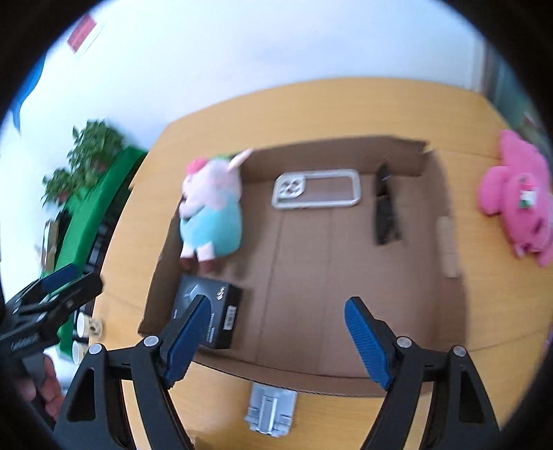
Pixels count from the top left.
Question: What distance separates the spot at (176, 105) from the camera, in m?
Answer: Roughly 0.734 metres

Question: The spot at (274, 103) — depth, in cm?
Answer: Roughly 57.0 centimetres

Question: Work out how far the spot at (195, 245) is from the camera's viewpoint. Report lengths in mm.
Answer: Roughly 302 millimetres

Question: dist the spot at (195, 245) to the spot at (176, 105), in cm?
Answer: Roughly 80.4 centimetres

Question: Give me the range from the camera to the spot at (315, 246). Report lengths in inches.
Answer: Roughly 12.8 inches

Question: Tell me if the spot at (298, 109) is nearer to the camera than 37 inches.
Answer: Yes

